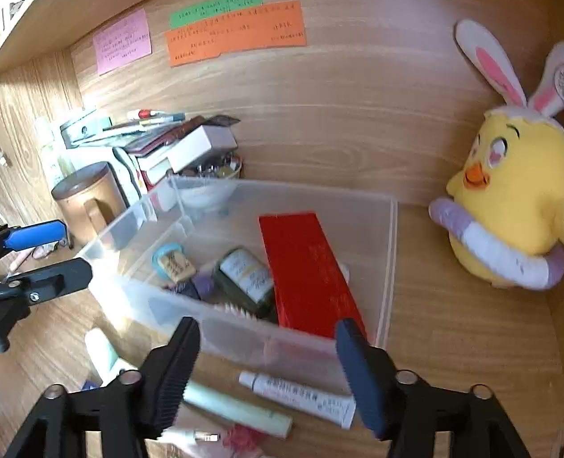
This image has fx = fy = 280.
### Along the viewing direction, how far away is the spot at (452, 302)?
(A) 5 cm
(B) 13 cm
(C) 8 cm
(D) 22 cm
D

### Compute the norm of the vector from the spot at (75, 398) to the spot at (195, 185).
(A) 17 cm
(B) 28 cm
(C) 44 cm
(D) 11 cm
B

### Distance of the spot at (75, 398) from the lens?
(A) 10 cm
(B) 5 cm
B

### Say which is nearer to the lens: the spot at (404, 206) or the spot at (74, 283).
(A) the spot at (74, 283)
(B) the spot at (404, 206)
A

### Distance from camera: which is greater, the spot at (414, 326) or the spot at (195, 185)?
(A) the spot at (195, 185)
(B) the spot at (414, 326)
A

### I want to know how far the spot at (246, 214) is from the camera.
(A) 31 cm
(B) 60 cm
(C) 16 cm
A

